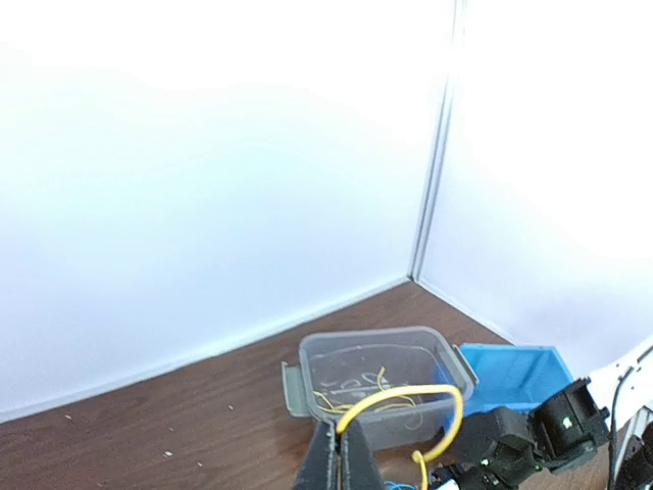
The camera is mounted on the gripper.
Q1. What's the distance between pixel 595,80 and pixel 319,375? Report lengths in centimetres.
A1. 79.0

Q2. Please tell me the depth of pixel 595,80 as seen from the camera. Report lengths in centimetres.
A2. 49.7

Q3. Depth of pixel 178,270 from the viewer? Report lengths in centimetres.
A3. 55.8

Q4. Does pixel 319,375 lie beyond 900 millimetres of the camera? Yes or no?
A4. no

